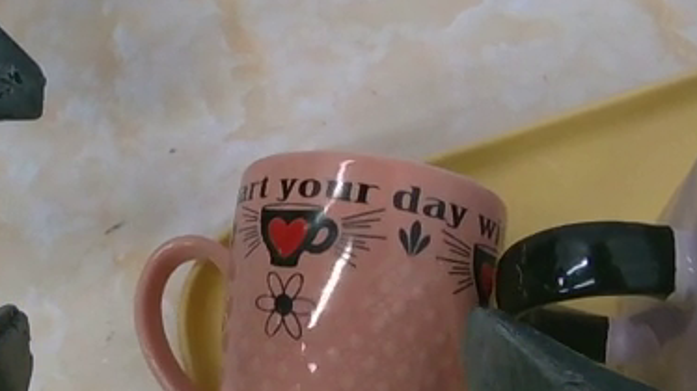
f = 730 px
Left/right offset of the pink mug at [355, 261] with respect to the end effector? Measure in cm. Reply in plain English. About 2.3 centimetres right, I think.
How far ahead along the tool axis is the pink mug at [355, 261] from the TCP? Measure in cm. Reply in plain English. Estimated 1.4 centimetres.
